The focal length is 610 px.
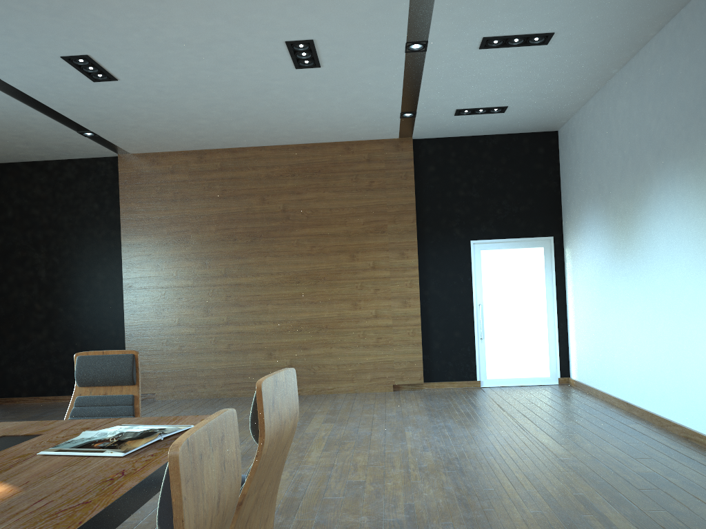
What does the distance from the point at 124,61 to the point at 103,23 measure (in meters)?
0.79

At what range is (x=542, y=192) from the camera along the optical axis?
8947 millimetres

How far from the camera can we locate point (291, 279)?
904 cm

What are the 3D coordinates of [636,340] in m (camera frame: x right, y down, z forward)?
(3.00, 0.51, 6.48)

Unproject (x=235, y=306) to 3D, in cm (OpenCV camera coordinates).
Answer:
(-175, 21, 908)

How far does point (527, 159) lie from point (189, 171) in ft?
16.4

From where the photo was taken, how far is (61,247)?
9.33 metres

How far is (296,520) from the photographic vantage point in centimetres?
381

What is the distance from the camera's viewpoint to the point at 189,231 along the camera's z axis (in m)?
9.13

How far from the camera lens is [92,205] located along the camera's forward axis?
30.6 feet

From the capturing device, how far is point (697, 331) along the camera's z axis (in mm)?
5188

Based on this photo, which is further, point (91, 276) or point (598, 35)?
point (91, 276)

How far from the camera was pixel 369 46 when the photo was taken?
569 centimetres

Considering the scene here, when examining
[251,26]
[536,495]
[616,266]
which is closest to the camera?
[536,495]

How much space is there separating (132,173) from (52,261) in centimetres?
183

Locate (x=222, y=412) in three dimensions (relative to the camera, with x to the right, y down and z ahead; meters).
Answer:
(-0.28, 0.26, 1.32)

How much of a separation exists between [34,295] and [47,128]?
2.84m

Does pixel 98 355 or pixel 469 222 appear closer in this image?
pixel 98 355

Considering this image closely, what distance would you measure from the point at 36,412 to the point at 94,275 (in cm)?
216

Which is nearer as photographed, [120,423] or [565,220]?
[120,423]

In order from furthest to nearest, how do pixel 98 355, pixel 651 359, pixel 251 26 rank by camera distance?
pixel 651 359 > pixel 251 26 > pixel 98 355

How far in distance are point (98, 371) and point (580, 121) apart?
22.3 feet

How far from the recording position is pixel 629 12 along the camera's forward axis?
5.21m
